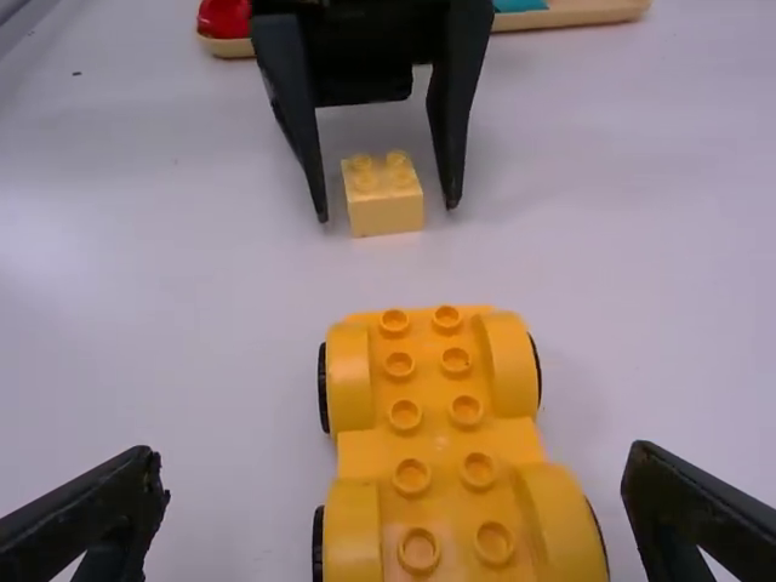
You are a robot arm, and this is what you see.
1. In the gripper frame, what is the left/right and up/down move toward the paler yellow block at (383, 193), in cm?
Left: 0.4 centimetres, up: 2.5 centimetres.
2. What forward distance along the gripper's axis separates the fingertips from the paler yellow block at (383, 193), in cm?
12.7 centimetres.
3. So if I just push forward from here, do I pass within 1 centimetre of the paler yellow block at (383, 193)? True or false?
False.
